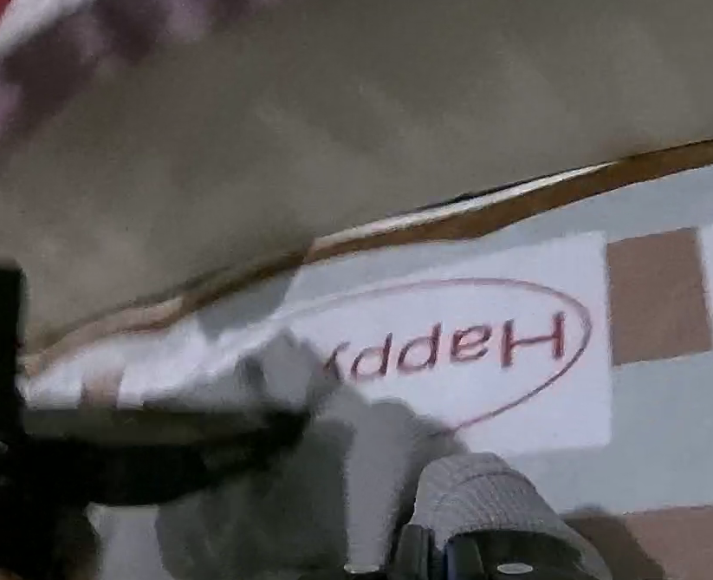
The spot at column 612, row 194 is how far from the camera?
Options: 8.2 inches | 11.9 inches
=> 11.9 inches
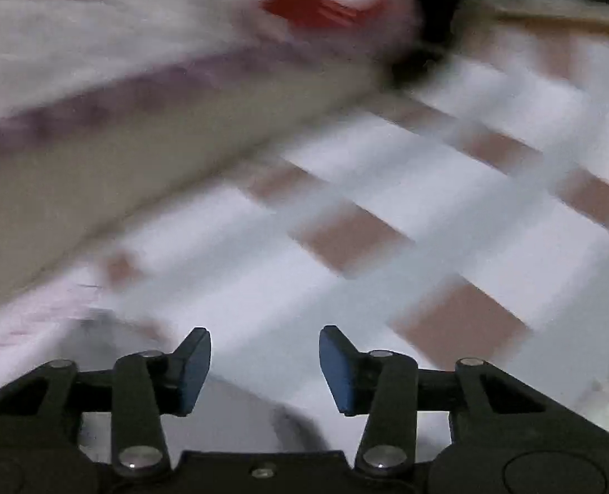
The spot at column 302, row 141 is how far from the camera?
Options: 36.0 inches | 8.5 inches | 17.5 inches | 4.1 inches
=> 17.5 inches
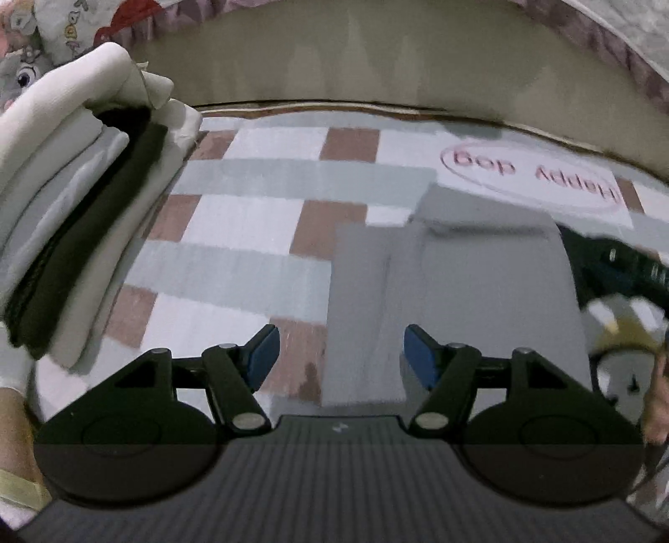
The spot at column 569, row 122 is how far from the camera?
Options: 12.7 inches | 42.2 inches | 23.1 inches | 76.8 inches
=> 12.7 inches
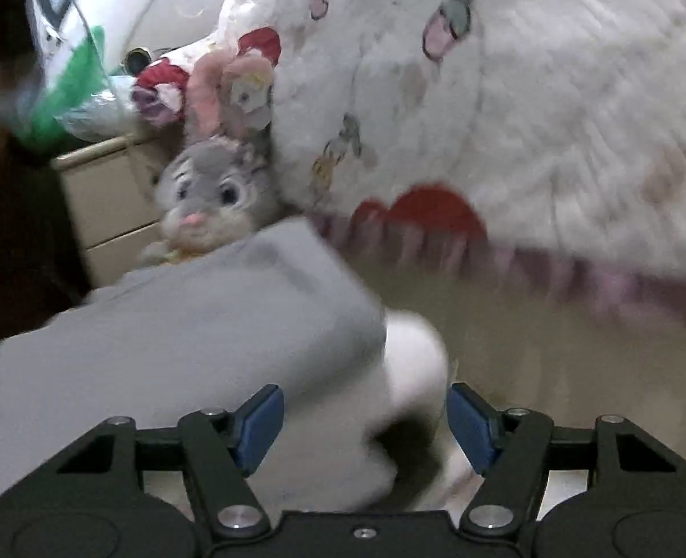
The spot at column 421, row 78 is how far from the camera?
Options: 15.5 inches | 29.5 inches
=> 15.5 inches
